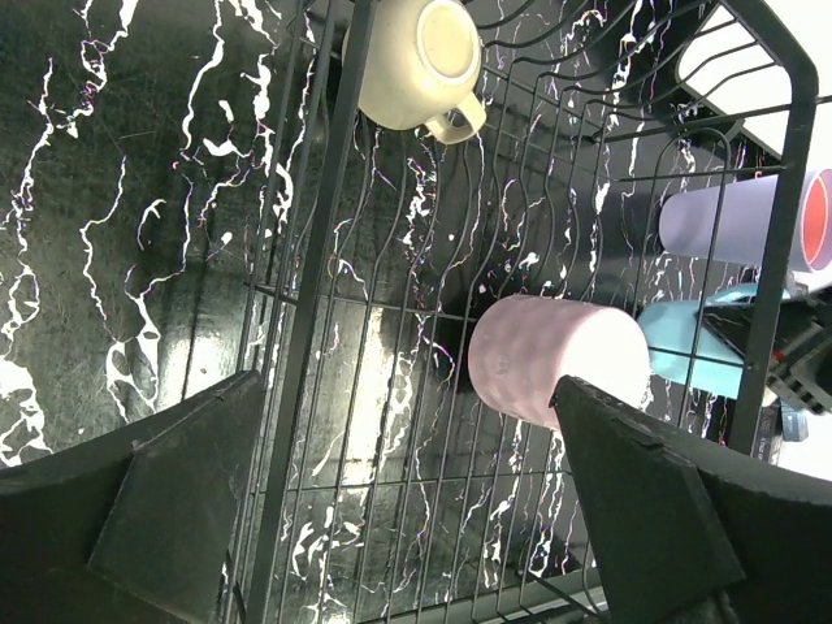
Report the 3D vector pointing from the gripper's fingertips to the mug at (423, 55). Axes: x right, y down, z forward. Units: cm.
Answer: (0.4, -14.7, 9.7)
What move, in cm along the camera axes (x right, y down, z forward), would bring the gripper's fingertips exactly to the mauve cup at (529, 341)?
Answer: (7.1, -0.4, 16.4)
